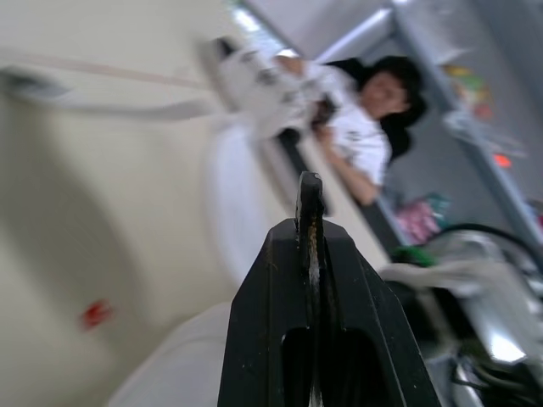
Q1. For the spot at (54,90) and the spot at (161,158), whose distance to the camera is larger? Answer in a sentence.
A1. The spot at (161,158) sits farther back.

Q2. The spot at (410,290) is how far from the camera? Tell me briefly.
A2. Estimated at 20.1 cm.

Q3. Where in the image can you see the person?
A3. (365,127)

